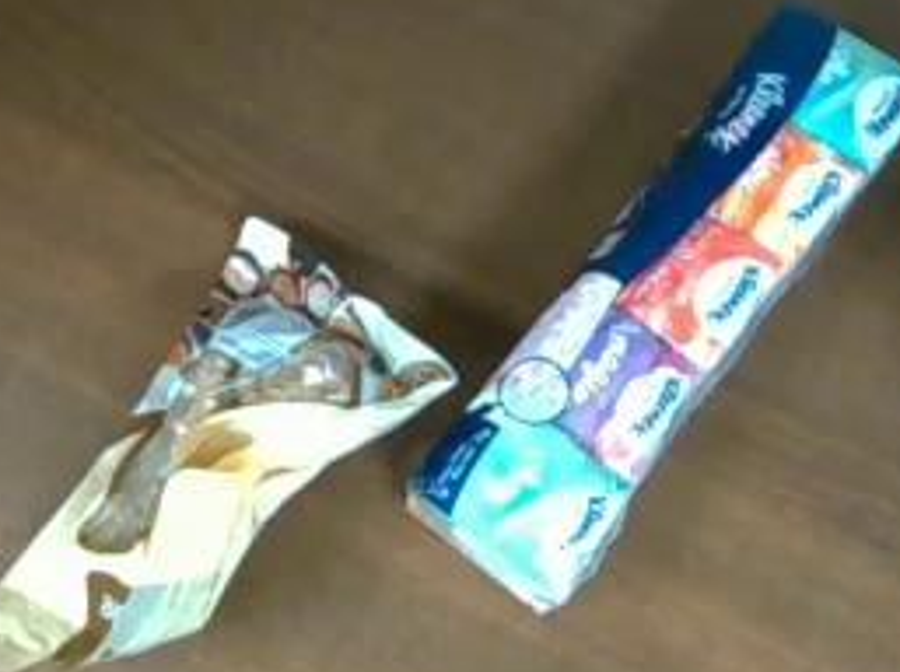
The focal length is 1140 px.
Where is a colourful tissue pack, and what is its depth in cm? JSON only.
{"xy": [534, 470], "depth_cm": 41.9}
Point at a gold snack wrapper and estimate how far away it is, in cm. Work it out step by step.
Pixel: (292, 376)
Edges: (73, 664), (354, 297)
Size in pixels = √((354 − 73)² + (664 − 297)²) = 462 px
True size ≈ 17.7 cm
Depth = focal length × true size ÷ size in pixels = 1140 × 17.7 ÷ 462 = 43.7 cm
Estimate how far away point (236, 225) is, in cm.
51.2
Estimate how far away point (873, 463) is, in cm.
48.0
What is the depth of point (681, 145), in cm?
46.5
